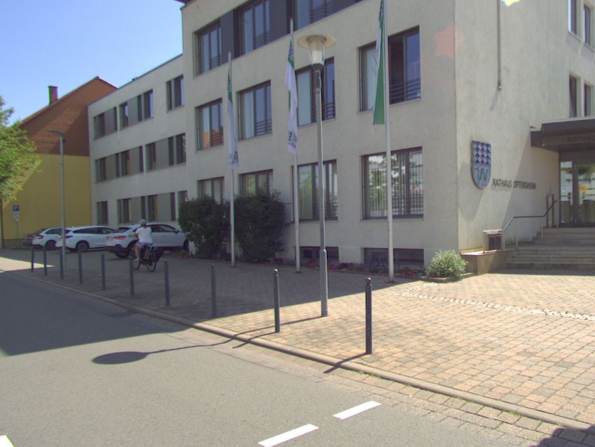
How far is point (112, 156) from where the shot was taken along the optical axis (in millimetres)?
36788

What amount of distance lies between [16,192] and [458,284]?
36.2 metres

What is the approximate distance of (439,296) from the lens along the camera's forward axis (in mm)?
9476

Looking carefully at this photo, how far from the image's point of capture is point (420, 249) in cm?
1290

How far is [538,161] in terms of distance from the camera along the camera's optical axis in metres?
15.5

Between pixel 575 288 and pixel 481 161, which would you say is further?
pixel 481 161

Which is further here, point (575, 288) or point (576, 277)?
point (576, 277)

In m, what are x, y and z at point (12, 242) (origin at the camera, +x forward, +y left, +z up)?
(37.23, 20.66, -1.39)

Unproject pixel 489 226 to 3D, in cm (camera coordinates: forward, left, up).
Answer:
(1309, -550, -9)

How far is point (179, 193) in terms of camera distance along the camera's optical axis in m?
29.0

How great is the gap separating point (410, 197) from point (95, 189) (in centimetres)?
3242

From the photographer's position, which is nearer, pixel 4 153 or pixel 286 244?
pixel 286 244

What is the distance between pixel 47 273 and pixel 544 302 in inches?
669

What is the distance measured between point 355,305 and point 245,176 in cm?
1152

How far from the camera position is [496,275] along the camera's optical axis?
39.4 feet

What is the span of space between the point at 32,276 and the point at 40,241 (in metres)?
16.5

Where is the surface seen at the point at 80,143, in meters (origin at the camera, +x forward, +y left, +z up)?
(40.13, 17.12, 6.18)

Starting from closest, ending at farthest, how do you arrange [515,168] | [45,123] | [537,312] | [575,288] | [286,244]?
[537,312] < [575,288] < [515,168] < [286,244] < [45,123]

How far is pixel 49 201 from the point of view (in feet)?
127

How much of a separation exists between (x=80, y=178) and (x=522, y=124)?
3521cm

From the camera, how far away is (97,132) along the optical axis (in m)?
39.0

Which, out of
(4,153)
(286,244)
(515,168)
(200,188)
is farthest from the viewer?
(4,153)

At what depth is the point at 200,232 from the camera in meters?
18.8
